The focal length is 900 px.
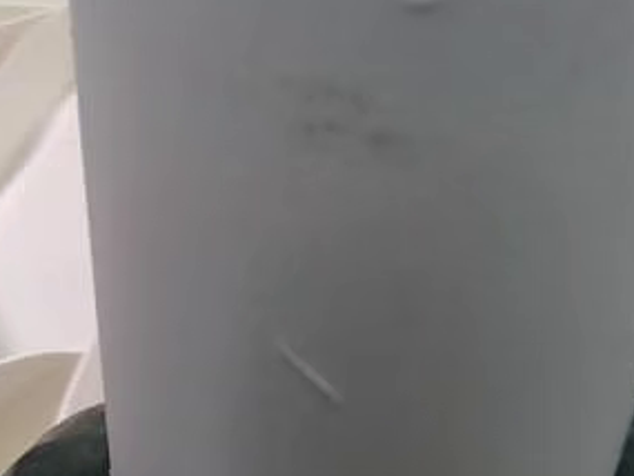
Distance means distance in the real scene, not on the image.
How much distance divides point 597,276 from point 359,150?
16 millimetres

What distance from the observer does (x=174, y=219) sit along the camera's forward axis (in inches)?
2.09

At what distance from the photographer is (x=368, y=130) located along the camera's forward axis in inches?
1.99

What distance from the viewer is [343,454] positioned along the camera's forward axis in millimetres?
53

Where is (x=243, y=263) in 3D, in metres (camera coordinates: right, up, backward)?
(-0.004, -0.001, -0.052)

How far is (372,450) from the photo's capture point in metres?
0.052

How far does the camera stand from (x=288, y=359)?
0.170ft

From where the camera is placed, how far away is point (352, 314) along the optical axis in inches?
2.02

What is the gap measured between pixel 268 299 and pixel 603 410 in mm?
22

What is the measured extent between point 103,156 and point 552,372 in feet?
0.099

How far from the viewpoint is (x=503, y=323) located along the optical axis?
2.06 inches

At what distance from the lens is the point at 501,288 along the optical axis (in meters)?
0.052

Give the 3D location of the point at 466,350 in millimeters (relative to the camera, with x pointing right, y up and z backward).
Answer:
(8, -6, -52)

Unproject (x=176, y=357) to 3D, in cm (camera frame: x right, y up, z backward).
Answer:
(-0.9, -0.7, -5.4)

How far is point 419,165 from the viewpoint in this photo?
51 mm
